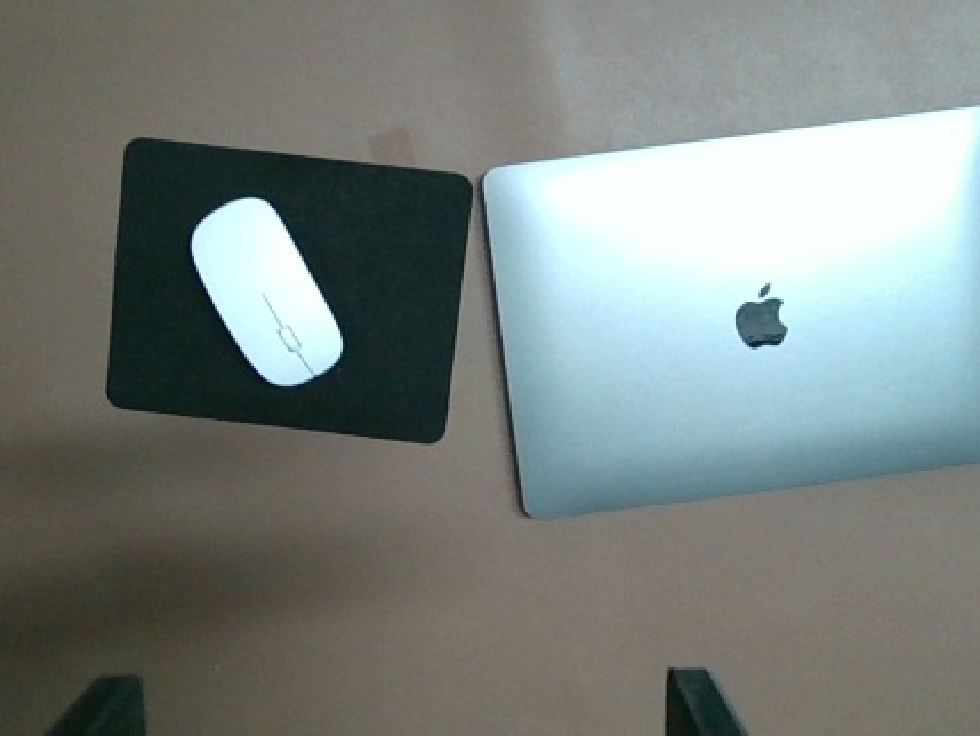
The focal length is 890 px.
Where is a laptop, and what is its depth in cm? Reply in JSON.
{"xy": [757, 312], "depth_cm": 52.0}
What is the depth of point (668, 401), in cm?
52.5
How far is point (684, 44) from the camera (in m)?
0.51
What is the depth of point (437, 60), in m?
0.51
